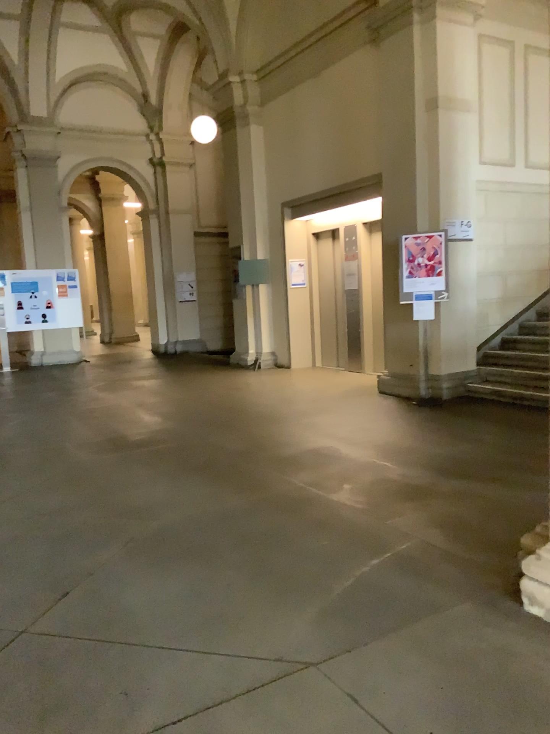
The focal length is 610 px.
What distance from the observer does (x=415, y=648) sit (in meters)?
2.11

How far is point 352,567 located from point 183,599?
0.77m

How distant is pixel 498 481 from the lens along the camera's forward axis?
3762 mm

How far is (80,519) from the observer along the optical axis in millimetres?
3514

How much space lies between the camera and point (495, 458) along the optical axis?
4223 mm

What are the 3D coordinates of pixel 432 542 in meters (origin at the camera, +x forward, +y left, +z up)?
(2.97, -0.78, -0.89)

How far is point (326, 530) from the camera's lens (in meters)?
3.19

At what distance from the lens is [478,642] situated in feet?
6.98

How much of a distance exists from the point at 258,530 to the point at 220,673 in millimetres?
1205

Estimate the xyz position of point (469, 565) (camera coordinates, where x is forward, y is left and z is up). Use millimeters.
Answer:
(2705, -871, -915)

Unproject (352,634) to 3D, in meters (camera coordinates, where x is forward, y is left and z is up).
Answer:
(2.23, -0.29, -1.00)

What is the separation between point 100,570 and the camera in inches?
111

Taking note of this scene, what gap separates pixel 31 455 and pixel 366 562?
3.18 meters

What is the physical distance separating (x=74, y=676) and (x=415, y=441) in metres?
3.30

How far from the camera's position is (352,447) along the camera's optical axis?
473 centimetres

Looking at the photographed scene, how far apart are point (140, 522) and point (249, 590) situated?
1059 millimetres

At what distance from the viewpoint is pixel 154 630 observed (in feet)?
7.57
